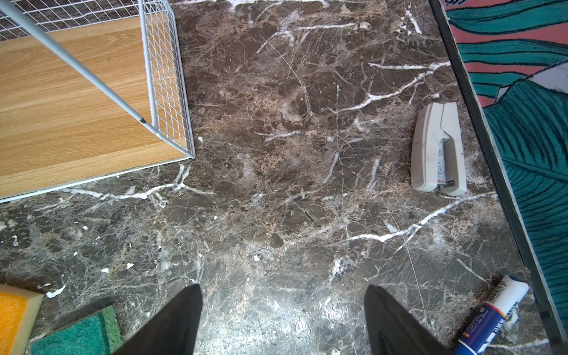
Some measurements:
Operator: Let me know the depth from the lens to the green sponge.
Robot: 20.7 cm
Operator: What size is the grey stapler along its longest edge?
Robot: 9.4 cm
